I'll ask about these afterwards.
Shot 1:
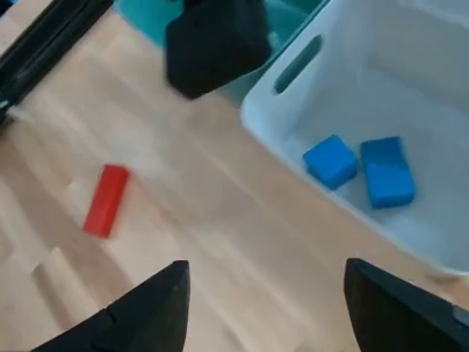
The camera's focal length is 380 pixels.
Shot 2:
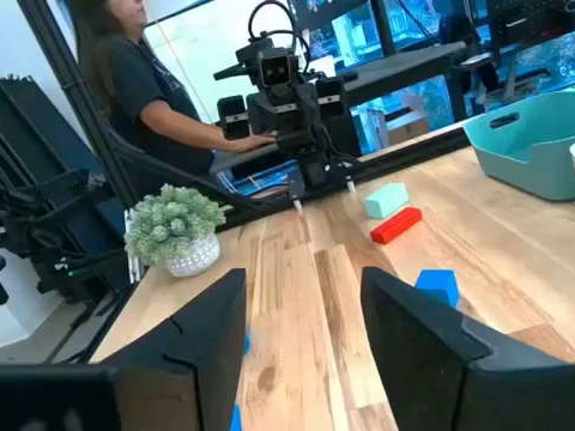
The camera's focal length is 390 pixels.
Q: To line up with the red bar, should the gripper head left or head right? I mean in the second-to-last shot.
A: left
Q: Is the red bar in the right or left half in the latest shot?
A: right
